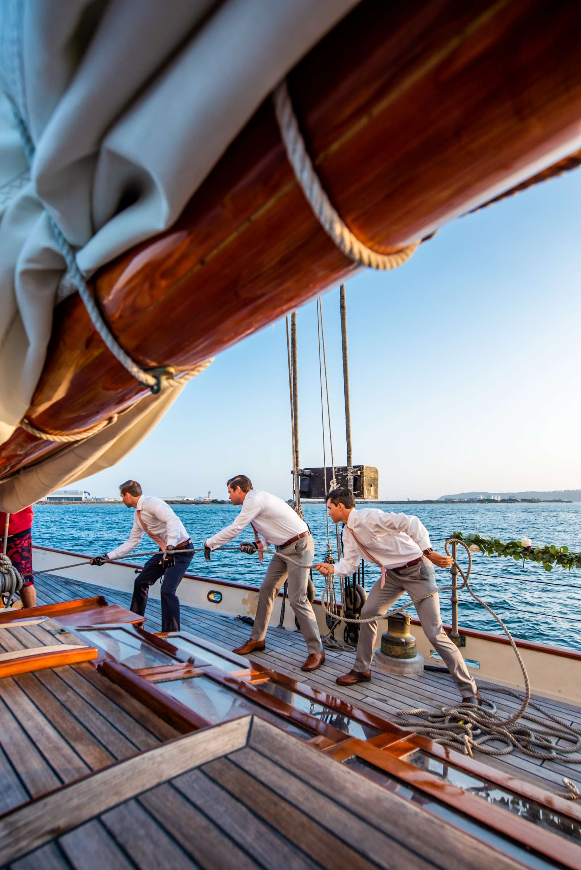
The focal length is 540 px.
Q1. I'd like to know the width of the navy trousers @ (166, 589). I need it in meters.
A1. 0.35 m.

